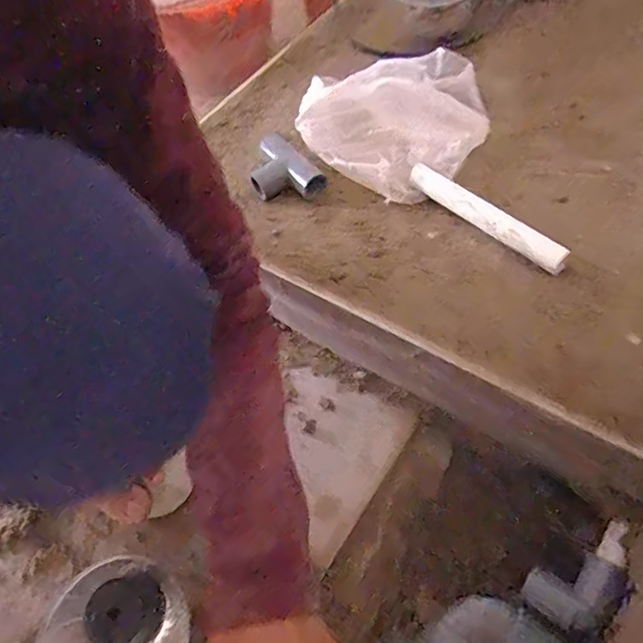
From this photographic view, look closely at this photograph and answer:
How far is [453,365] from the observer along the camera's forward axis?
39.7 cm

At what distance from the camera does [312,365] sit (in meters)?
0.514

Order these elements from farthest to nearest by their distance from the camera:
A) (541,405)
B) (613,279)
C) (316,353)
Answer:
(316,353), (613,279), (541,405)

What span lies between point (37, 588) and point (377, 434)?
315 mm

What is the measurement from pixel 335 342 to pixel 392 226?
0.120 m

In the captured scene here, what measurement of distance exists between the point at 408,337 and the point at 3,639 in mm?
403

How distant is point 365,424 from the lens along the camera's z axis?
0.477 metres

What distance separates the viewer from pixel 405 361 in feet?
1.442

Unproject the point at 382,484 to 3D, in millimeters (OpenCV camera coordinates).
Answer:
(54, 144, 459)

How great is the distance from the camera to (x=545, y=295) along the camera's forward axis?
0.417 metres

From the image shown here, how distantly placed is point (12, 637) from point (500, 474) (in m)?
0.418

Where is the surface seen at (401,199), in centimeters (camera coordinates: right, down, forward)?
(7.5, -11.4, 48.2)

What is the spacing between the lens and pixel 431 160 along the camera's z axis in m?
0.486

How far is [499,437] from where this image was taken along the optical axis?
1.445 feet

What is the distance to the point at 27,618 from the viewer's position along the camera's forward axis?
42.1 cm

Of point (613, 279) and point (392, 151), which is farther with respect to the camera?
point (392, 151)

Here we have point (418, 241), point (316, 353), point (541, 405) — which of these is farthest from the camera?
point (316, 353)

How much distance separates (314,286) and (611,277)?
0.241 metres

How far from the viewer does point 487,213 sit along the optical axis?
44.2 cm

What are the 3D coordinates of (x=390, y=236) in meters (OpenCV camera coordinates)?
(0.063, -0.078, 0.474)

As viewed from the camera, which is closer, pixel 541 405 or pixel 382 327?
pixel 541 405

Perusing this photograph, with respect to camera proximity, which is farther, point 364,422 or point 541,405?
point 364,422

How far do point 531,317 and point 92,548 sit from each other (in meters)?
0.415
